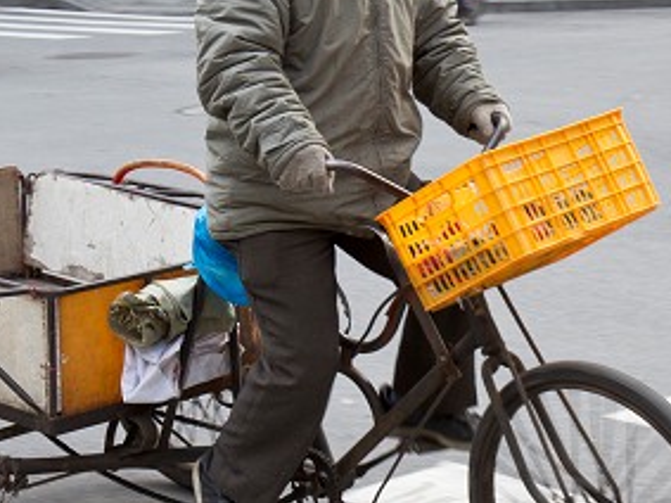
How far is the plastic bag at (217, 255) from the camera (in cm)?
452.7
